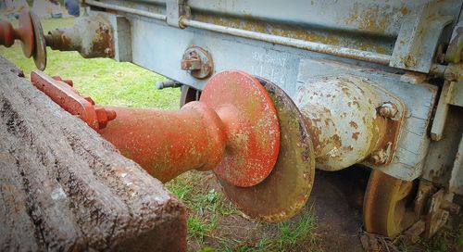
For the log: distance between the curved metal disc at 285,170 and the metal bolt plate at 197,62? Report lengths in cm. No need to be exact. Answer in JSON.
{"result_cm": 91}
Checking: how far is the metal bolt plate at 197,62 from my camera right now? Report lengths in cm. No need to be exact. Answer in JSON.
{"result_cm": 206}
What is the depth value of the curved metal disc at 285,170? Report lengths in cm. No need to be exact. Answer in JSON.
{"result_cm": 126}
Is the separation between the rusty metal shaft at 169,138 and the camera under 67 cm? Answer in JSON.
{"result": false}
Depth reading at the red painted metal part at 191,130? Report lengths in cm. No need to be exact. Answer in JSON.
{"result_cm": 120}
